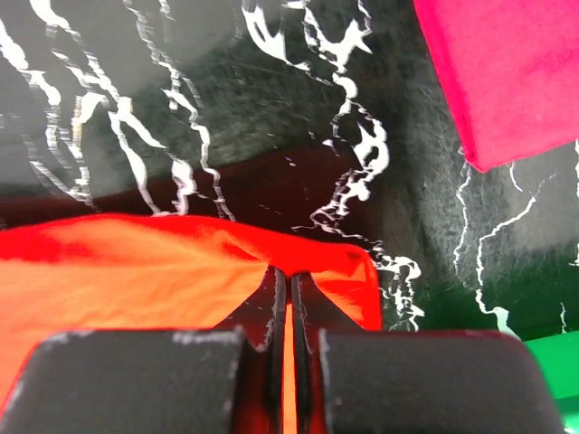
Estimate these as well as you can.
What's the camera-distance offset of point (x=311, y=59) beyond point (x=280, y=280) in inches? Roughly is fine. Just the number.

2

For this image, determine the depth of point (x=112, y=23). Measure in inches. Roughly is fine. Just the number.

7

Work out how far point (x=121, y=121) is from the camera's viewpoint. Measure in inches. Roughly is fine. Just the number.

8

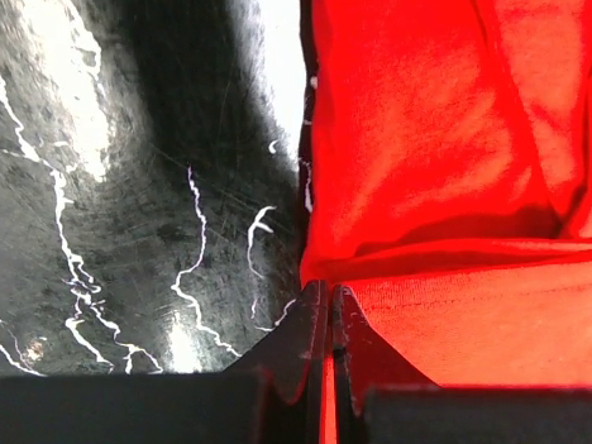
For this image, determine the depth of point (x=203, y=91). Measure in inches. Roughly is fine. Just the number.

5

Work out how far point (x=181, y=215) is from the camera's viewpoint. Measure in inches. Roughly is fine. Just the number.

6

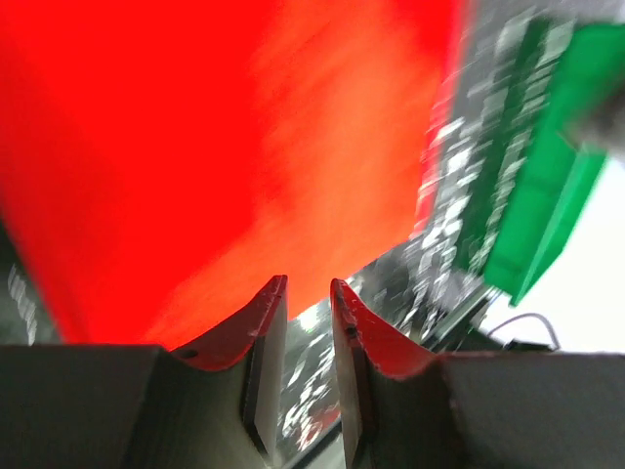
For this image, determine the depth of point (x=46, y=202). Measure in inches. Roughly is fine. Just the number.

5

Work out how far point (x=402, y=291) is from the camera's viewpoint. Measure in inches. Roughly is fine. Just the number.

15

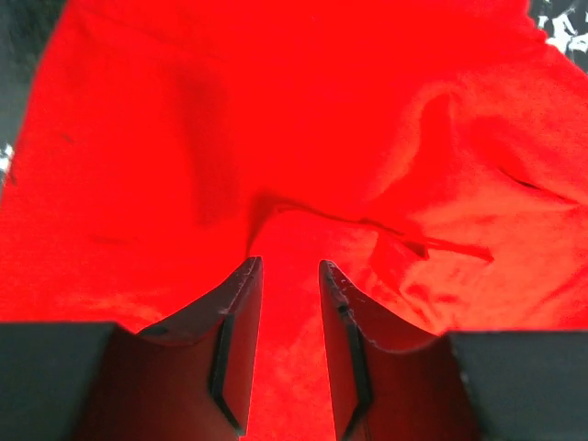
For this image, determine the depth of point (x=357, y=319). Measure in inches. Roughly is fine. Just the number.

3

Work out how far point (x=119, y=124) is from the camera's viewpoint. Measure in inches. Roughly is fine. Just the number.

6

